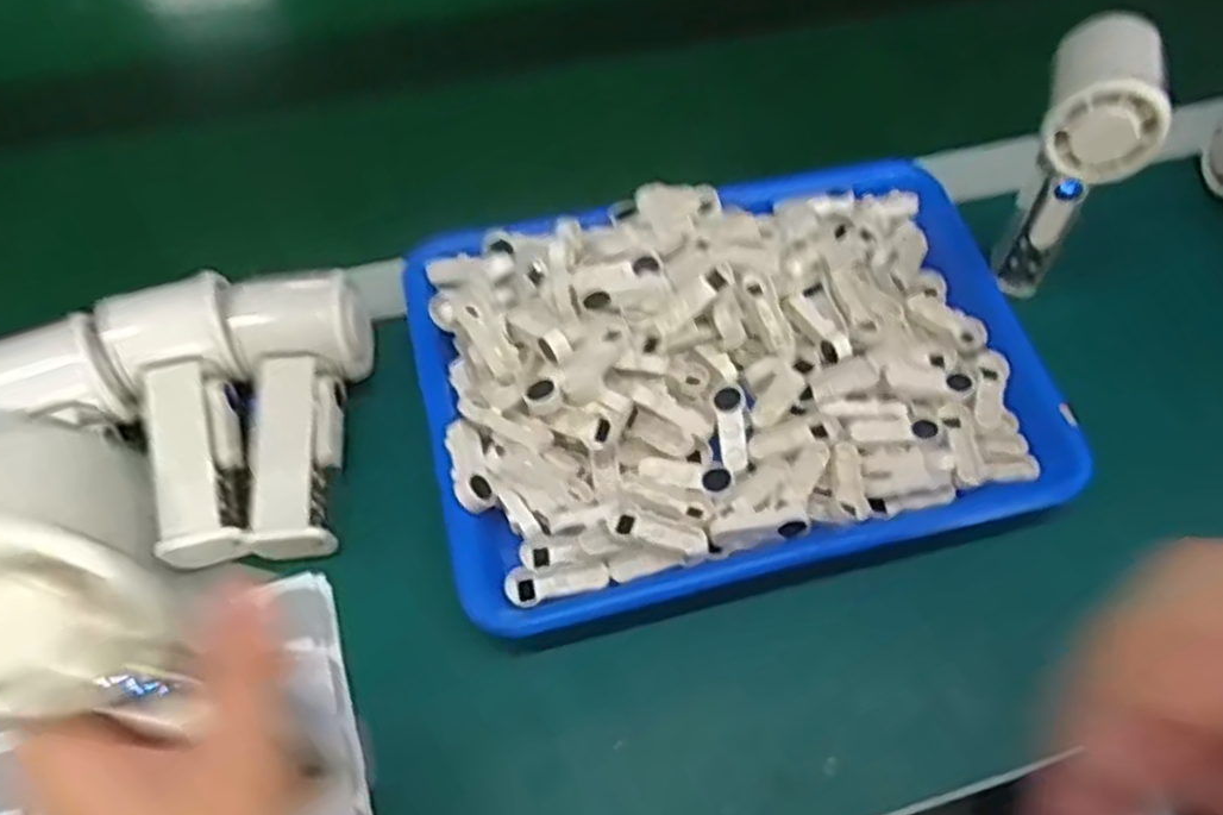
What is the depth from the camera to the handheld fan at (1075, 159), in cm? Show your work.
Opposite edges: (1116, 11), (1031, 296)
True span across the view ≈ 16.6 cm
Span in the image = sqrt((1116 - 1031)^2 + (296 - 11)^2) = 297 px
Focal length ≈ 870 px
Distance = focal length * true span / span in the image = 870 * 16.6 / 297 = 48.6 cm
